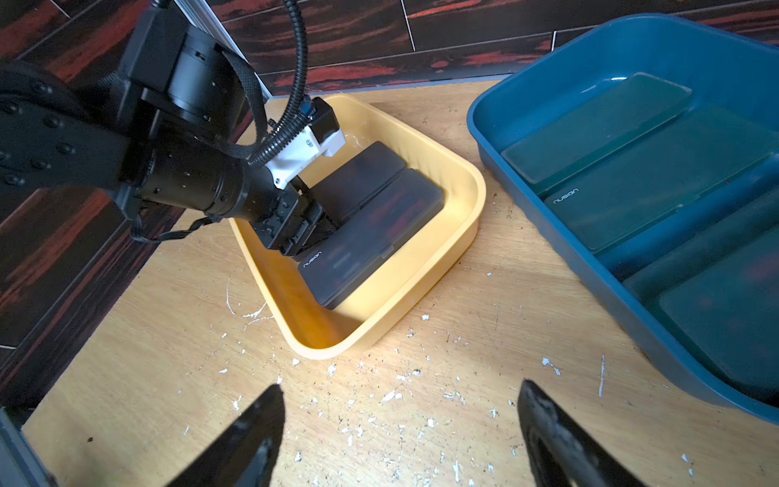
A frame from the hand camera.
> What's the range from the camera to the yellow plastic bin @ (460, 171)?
about 11.7 in
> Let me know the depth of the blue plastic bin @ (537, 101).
about 14.1 in
